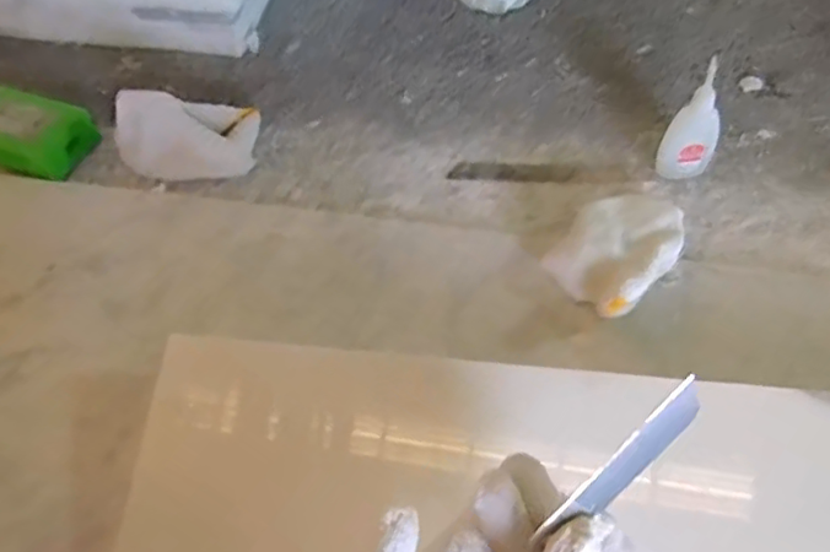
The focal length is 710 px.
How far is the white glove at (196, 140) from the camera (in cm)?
57.0
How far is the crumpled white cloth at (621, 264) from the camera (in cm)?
51.2
